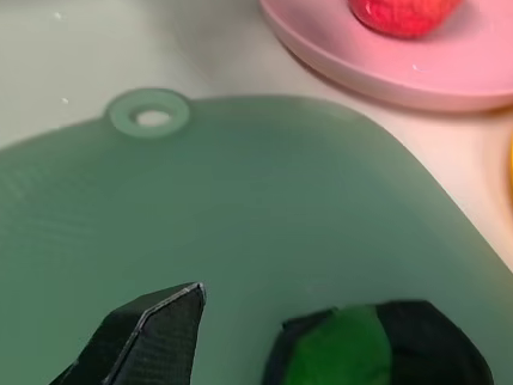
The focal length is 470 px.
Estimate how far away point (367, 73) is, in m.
0.234
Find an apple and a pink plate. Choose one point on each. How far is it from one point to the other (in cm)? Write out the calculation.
Apple: pixel (399, 4), depth ~ 25.9 cm
Pink plate: pixel (506, 44), depth ~ 28.4 cm
Offset across the image ~ 7.0 cm
Depth offset = 28.4 - 25.9 = 2.5 cm
Total distance = sqrt(offset across the image**2 + depth offset**2) = sqrt(7.0**2 + 2.5**2) = 7.4 cm
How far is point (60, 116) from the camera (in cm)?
20.8
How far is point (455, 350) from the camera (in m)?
0.117
